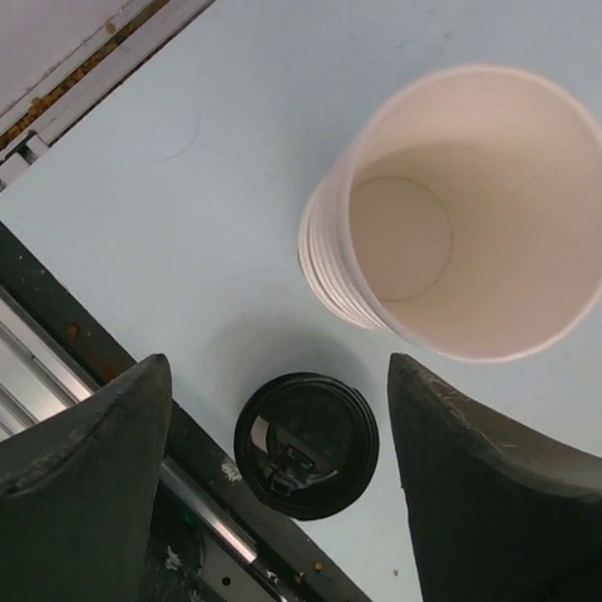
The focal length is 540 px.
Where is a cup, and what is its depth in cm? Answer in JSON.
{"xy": [518, 253], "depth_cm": 20.6}
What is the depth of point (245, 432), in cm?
35.0
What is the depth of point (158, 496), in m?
0.376
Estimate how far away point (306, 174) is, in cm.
38.1
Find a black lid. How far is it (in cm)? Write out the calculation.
Position in the image: (309, 442)
Edge pixels: (242, 413), (371, 477)
Apparent size = sqrt((371 - 242)^2 + (477 - 413)^2) = 144 px
Actual size: about 9.8 cm
Depth = focal length * actual size / apparent size = 540 * 9.8 / 144 = 36.8 cm
